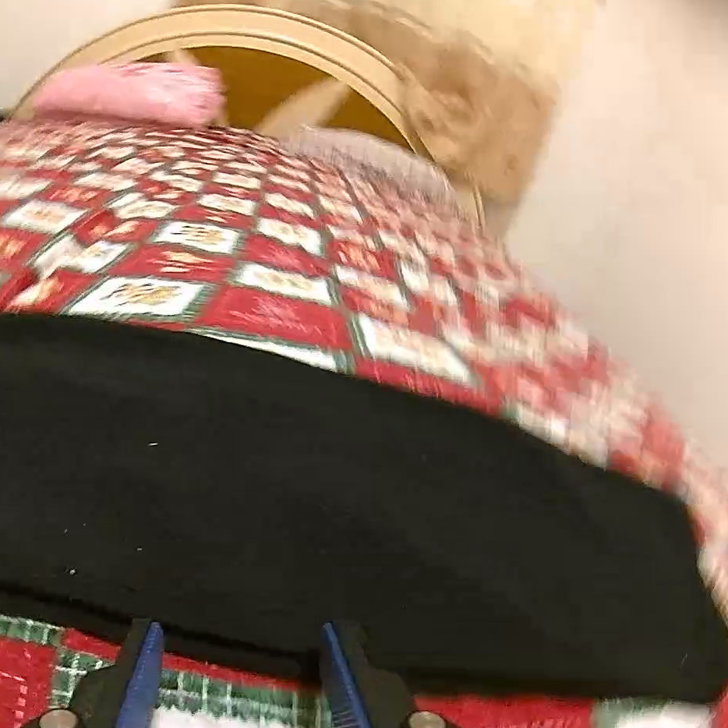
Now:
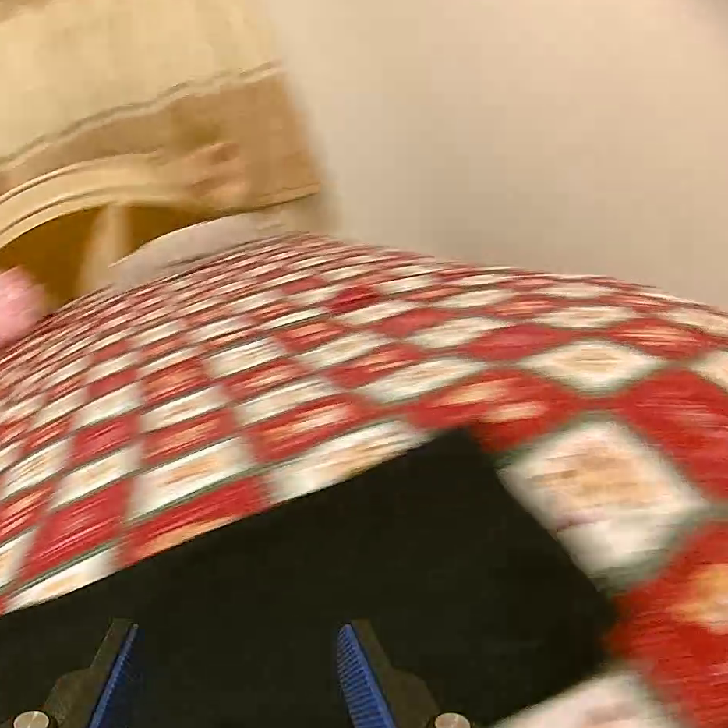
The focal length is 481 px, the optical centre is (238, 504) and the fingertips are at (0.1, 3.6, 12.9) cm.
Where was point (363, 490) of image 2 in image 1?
[588, 478]
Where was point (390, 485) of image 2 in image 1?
[608, 489]
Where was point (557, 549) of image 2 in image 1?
[717, 615]
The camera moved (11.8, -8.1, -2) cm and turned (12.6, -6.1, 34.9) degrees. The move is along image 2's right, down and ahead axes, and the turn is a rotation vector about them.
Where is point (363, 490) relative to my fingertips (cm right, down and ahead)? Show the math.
Match in image 1: (588, 478)
Lens distortion: too large to triangulate
Depth by eye ≈ 21.8 cm
Right of the camera = (x − centre x) × depth / focal length = (363 − 238) × 21.8 / 481 = 5.7 cm
Down from the camera = (y − centre y) × depth / focal length = (490 − 504) × 21.8 / 481 = -0.6 cm
Offset = (right, down, depth) − fingertips = (5.7, -0.6, 21.8) − (0.1, 3.6, 12.9) = (5.6, -4.2, 8.9) cm
Between the fingers? no
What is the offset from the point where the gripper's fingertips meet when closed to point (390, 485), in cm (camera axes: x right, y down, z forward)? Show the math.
Match in image 1: (608, 489)
Lens distortion: too large to triangulate
Depth by eye ≈ 21.5 cm
Right of the camera ≈ 7.0 cm
Down from the camera ≈ -0.9 cm
Offset = (right, down, depth) − fingertips = (7.0, -0.9, 21.5) − (0.1, 3.6, 12.9) = (6.9, -4.5, 8.6) cm
Between the fingers? no
